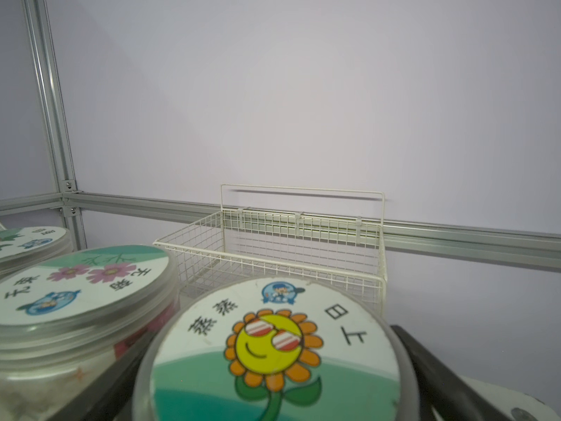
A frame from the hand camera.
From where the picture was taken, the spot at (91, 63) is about nineteen inches away.
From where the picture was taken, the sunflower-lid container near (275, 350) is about three inches away.
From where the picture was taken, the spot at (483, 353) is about thirteen inches away.
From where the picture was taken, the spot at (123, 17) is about seventeen inches away.
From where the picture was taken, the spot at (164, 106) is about seventeen inches away.
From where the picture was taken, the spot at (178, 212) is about eighteen inches away.
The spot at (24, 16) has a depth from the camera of twenty inches.
